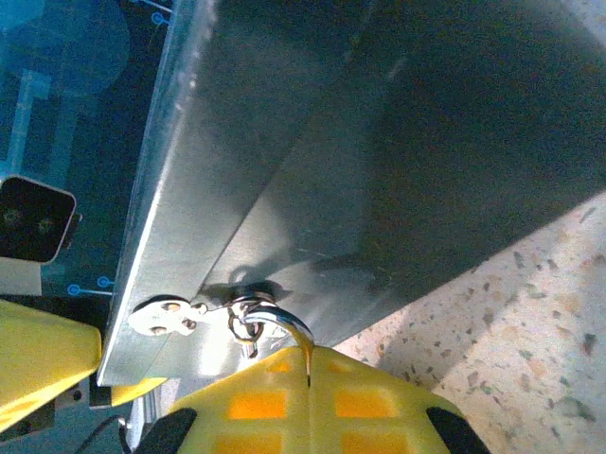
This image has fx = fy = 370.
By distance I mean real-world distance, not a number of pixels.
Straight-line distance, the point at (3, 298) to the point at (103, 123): 0.47 m.
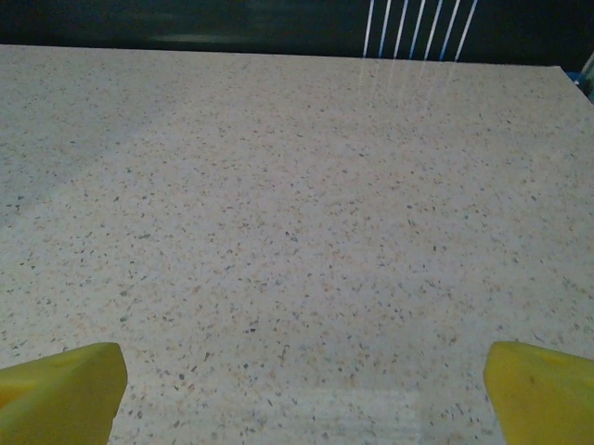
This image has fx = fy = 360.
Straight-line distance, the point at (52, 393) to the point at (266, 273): 0.16 m.
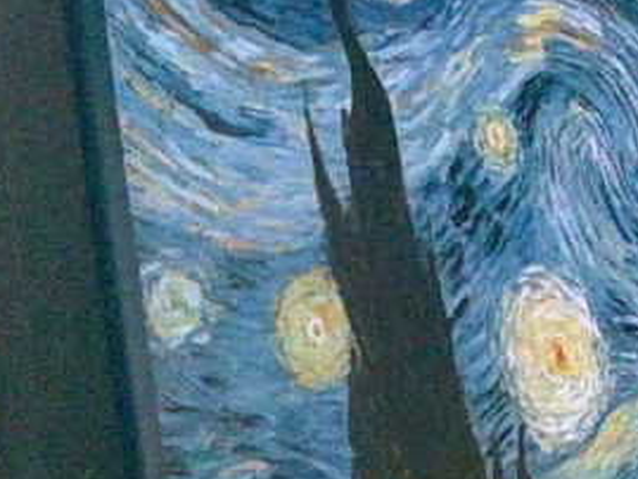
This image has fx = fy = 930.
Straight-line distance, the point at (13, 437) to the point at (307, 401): 0.03 m.
